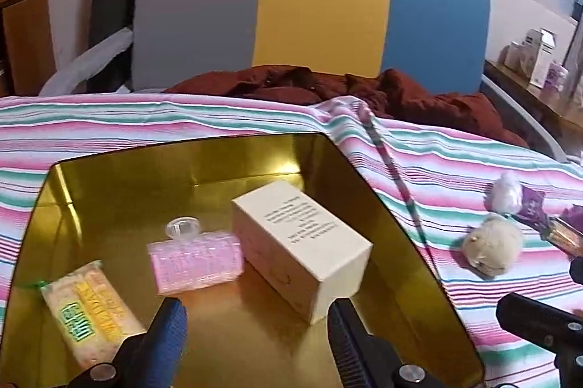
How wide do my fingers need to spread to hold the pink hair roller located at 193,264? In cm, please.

Just about 6.3 cm.

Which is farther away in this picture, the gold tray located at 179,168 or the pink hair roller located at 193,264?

The gold tray is farther.

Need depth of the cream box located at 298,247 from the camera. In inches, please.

Looks like 8.7 in.

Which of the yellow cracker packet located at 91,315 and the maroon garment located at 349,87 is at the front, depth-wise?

It looks like the yellow cracker packet is nearer.

